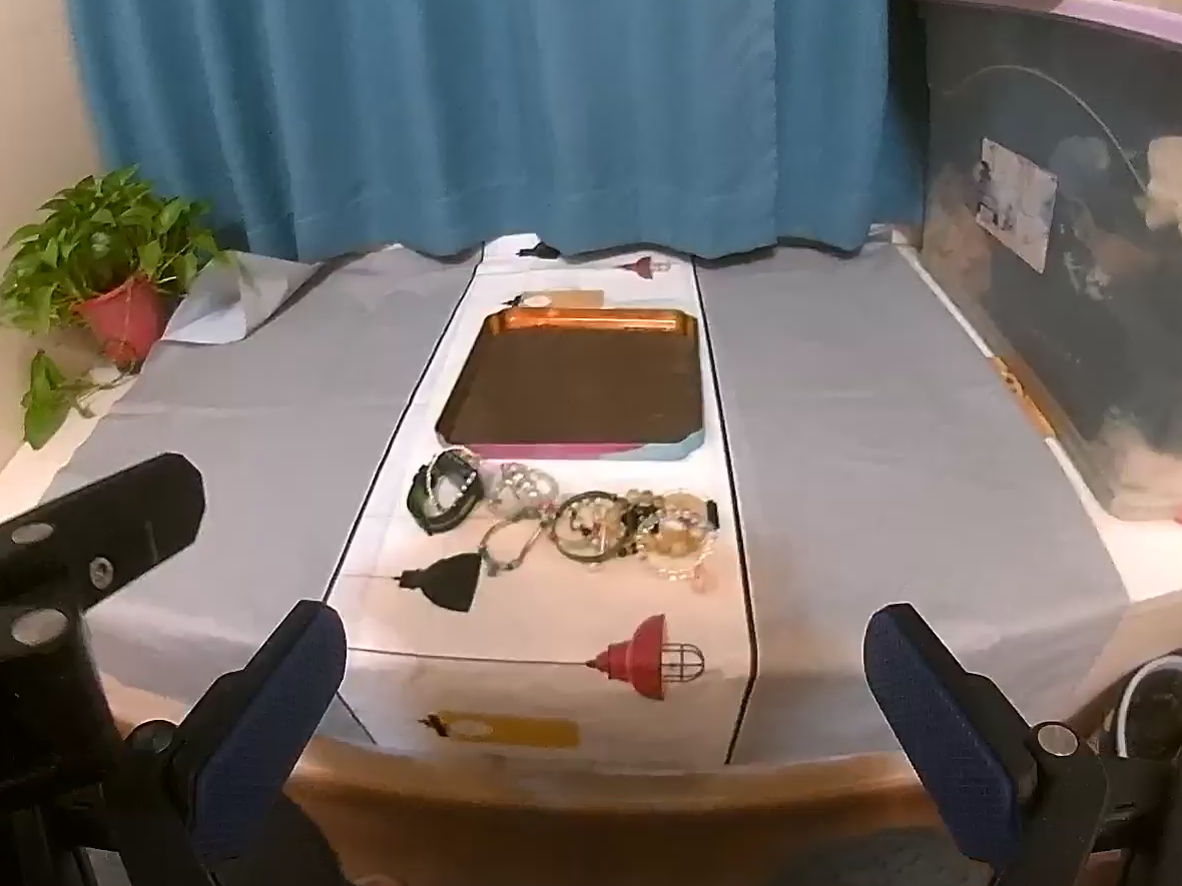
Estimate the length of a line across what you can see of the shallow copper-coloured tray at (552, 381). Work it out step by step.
Physical span ≈ 25.9 cm
Edges: (456, 382), (700, 382)
Span in the image = 700 − 456 = 244 px
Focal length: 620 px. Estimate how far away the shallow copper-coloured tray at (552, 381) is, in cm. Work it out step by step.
Depth = focal length × physical span ÷ span in the image = 620 × 25.9 ÷ 244 = 65.8 cm
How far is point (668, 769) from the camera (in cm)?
47.4
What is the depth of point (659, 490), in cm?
51.7
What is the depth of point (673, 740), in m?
0.43
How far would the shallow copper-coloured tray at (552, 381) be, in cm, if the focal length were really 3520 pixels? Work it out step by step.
Depth = focal length × physical span ÷ span in the image = 3520 × 25.9 ÷ 244 = 373.6 cm
